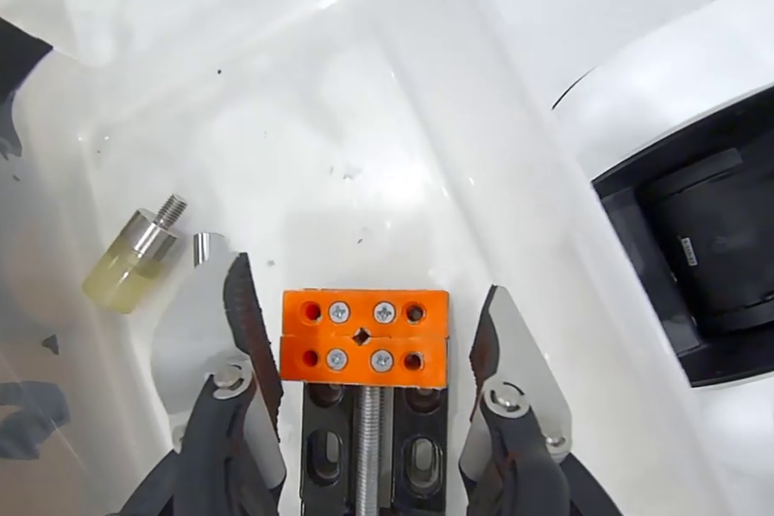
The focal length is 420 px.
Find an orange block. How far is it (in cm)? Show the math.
Location: (330, 329)
Endpoints: (282, 335), (447, 339)
Span in pixels = sqrt((447 - 282)^2 + (339 - 335)^2) = 165 px
Real span: about 5.3 cm
Depth = focal length * real span / span in pixels = 420 * 5.3 / 165 = 13.5 cm
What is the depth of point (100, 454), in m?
0.17
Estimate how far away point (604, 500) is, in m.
0.08
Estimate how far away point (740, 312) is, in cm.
47.0
